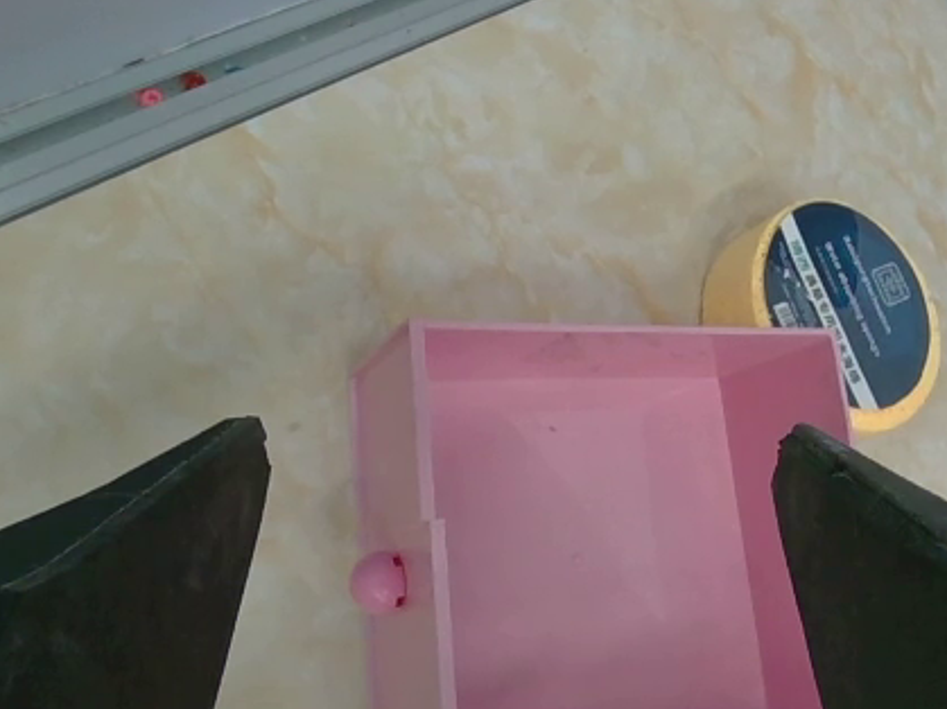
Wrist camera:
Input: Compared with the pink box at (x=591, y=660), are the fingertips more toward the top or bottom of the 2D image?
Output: top
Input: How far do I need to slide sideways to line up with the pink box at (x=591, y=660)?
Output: right: 2.9 cm
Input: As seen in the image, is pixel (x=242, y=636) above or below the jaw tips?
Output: below
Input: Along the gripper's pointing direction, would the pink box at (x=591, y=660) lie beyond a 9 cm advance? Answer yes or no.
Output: no
